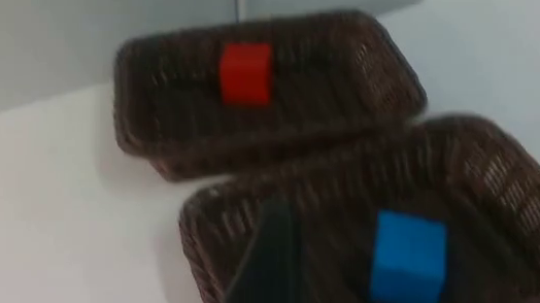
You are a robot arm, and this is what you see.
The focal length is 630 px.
Query: To approach the blue cube at pixel (406, 257) from the side away from the red cube at pixel (246, 72), do I come in from the right or left, in the camera view?
Result: right
Query: If a vertical line swept across the image from left to right, which would it hit last: the blue cube at pixel (406, 257) or the red cube at pixel (246, 72)?
Result: the blue cube
Query: Scanning this photo from top to bottom, which of the red cube at pixel (246, 72) or the blue cube at pixel (406, 257) do you reach last?
Result: the blue cube
